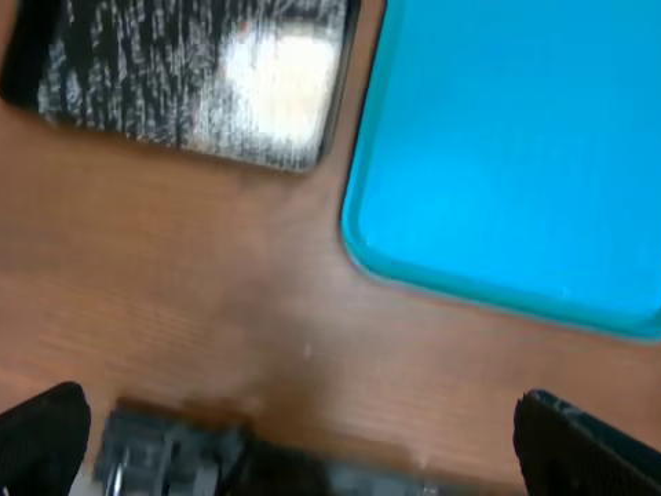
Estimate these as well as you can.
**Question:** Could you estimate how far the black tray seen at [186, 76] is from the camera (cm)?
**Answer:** The estimated depth of the black tray seen at [186, 76] from the camera is 37.8 centimeters.

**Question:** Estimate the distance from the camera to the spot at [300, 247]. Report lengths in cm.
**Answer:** The spot at [300, 247] appears at a camera distance of 37.5 centimeters.

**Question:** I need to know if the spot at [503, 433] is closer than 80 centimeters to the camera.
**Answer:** yes

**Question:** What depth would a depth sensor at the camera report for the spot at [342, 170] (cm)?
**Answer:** The picture puts the spot at [342, 170] at a depth of 38.2 centimeters.

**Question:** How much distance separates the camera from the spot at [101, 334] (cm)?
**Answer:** The estimated depth of the spot at [101, 334] from the camera is 35.8 centimeters.

